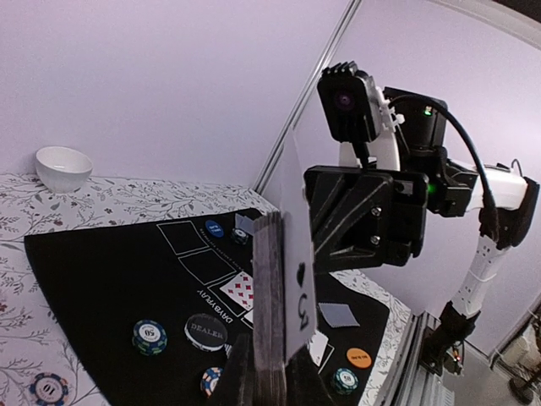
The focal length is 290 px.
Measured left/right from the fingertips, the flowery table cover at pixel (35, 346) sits 25 cm left.
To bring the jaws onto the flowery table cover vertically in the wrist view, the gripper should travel 14 cm down.
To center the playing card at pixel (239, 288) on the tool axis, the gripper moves 5 cm left and 27 cm down.
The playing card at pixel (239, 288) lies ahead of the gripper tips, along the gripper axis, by 31 cm.
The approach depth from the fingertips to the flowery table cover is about 6 cm.
